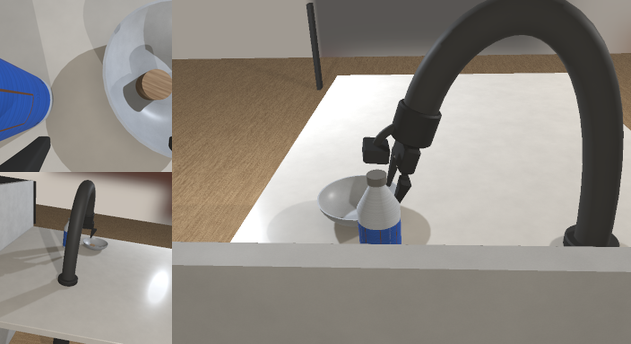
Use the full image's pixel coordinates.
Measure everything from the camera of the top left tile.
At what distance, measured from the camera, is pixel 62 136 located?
167 millimetres

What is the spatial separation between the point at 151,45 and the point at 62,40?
12.1 cm

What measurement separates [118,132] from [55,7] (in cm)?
19.5

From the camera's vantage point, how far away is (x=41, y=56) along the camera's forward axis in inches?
7.15

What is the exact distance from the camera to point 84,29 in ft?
0.61

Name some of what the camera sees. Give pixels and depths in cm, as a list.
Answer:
- cylinder (154, 85): 14.6 cm

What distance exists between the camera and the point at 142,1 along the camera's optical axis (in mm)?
188

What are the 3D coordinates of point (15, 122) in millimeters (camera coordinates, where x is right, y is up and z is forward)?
(-48, -24, 92)

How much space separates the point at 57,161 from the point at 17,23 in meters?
0.19

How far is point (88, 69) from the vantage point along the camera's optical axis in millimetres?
177

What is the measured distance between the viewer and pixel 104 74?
13.1 cm

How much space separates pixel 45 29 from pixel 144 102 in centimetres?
16.8

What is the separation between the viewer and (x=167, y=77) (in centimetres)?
14.7

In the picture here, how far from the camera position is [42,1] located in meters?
0.19

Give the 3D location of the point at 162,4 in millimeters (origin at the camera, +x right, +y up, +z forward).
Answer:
(87, 92, 143)
